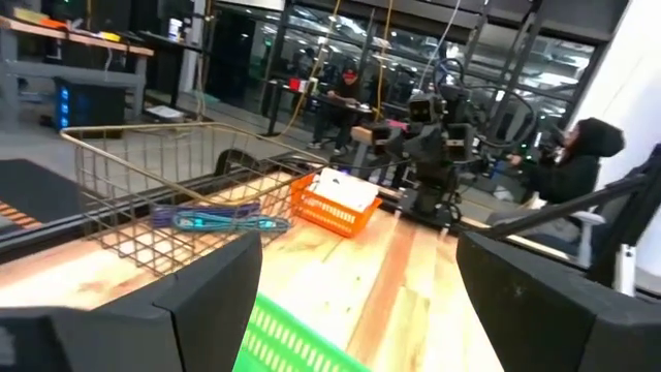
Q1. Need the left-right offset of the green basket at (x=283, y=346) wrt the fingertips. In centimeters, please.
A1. Left by 5.1 cm.

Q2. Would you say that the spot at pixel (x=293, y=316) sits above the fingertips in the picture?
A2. No.

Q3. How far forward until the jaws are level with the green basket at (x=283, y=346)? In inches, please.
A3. Approximately 4.5 in.

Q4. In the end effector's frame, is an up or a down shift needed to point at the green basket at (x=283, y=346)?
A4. Down.

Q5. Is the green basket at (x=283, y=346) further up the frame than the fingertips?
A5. No.

